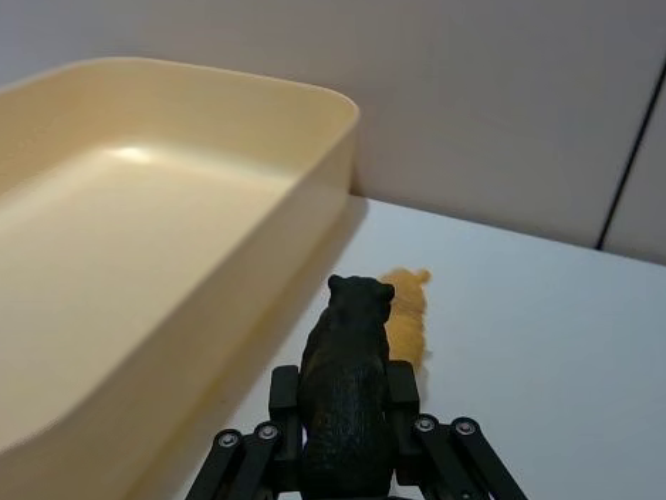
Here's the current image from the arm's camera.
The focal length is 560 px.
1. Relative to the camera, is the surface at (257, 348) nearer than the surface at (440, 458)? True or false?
False.
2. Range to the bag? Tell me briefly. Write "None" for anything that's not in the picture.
None
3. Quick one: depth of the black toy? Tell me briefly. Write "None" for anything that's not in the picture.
It's roughly 0.154 metres from the lens.
